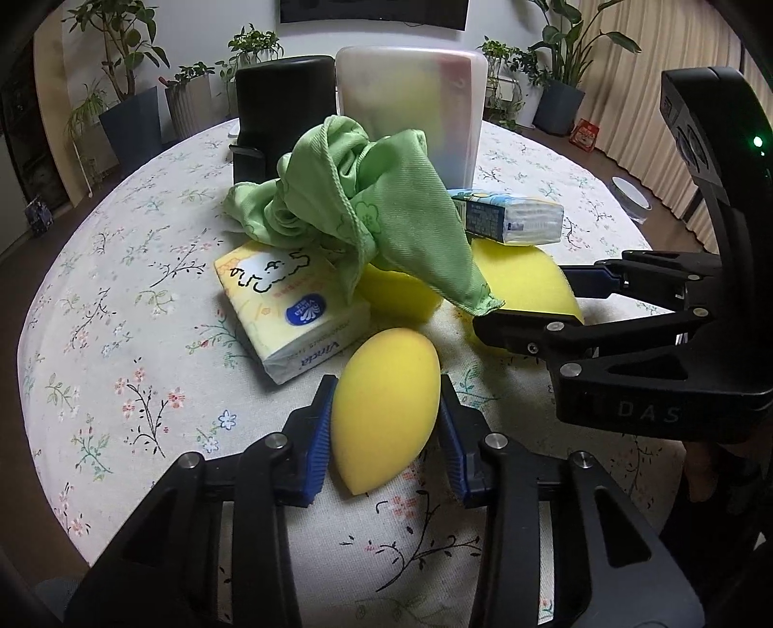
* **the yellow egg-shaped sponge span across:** 3.5 cm
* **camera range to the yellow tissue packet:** 12.2 cm
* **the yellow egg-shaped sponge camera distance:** 8.9 cm
